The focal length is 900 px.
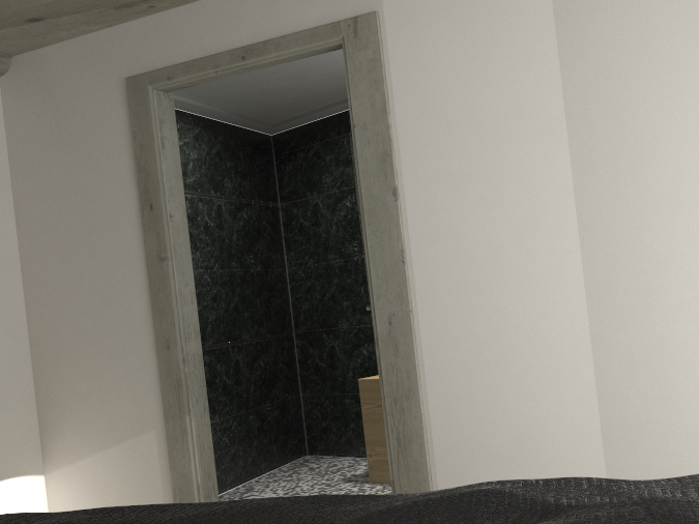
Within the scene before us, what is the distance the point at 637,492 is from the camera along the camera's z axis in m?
1.85

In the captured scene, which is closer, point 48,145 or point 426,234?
point 426,234

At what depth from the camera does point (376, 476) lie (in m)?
6.33

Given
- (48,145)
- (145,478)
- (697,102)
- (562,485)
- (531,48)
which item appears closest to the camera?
(562,485)

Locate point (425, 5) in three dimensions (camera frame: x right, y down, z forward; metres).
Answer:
(0.33, -1.11, 3.94)

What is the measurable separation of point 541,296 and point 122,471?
2489 millimetres

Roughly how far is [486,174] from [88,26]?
2282 mm

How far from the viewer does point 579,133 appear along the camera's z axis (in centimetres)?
365

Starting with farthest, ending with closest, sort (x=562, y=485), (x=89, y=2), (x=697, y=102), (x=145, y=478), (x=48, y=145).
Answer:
(x=48, y=145) → (x=145, y=478) → (x=89, y=2) → (x=697, y=102) → (x=562, y=485)

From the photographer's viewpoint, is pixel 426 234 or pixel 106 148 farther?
pixel 106 148

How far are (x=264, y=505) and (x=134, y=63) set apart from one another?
124 inches

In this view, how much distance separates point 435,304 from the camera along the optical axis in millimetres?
3917

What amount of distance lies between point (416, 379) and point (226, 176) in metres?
3.83

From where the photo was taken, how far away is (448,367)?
389cm

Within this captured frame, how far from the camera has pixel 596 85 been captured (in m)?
3.61

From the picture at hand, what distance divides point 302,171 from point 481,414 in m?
4.34

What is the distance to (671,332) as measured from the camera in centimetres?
345

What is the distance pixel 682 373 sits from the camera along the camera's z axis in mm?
3429

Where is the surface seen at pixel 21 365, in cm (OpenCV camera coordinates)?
(-173, 56, 523)

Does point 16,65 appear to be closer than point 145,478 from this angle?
No

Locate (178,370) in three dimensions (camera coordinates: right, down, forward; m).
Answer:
(-0.83, 0.54, 4.70)

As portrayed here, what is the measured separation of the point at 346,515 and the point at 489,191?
2.07 meters

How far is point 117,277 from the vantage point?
194 inches
